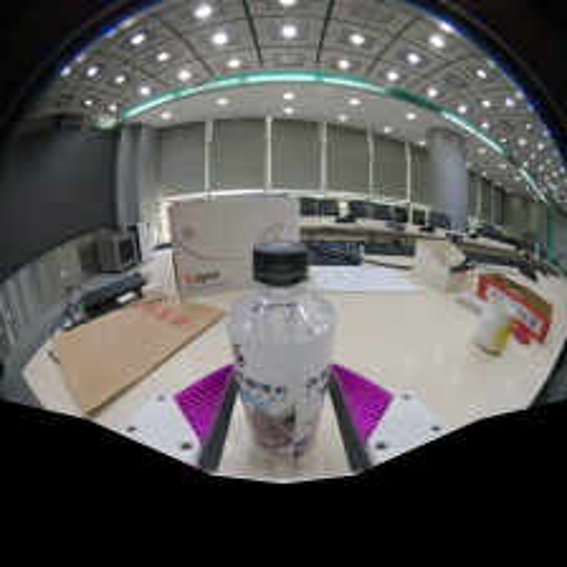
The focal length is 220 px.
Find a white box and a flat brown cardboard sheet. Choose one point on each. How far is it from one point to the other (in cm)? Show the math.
White box: pixel (229, 249), depth ~ 49.2 cm
Flat brown cardboard sheet: pixel (127, 345), depth ~ 29.9 cm
Offset in the image plane ~ 23.5 cm
Depth offset = 49.2 - 29.9 = 19.3 cm
Distance = sqrt(offset in the image plane**2 + depth offset**2) = sqrt(23.5**2 + 19.3**2) = 30.4 cm
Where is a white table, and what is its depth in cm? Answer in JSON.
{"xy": [406, 342], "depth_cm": 32.7}
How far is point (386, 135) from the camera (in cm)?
453.9
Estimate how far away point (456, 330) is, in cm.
34.2
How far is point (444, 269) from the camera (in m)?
0.516
